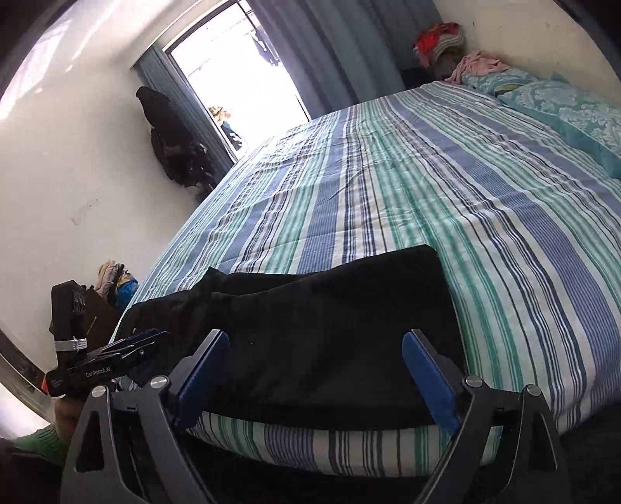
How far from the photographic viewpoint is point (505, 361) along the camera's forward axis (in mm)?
139

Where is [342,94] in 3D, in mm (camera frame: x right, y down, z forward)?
(275, -1638, 1833)

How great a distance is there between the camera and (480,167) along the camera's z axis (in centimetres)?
35.4

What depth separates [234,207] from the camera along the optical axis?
0.72 m

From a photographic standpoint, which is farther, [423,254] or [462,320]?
[423,254]

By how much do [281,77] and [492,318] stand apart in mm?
3086

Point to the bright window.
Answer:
(240, 76)

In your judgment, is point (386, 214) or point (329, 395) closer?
point (329, 395)

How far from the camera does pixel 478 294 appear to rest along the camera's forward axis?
197 millimetres

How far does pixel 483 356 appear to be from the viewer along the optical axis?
15.3cm

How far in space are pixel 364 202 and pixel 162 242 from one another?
2.29 metres

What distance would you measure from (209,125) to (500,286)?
2.97m

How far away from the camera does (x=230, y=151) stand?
2539 mm

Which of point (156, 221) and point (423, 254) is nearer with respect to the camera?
point (423, 254)

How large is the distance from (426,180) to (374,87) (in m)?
1.92

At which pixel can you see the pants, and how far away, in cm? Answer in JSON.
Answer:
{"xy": [331, 309], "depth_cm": 23.4}

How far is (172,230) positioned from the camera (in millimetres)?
2174

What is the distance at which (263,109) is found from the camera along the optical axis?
255.0 centimetres

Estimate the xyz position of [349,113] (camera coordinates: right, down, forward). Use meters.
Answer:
(0.203, -0.877, 1.153)

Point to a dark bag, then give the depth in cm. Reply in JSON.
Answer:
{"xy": [165, 132], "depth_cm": 177.4}
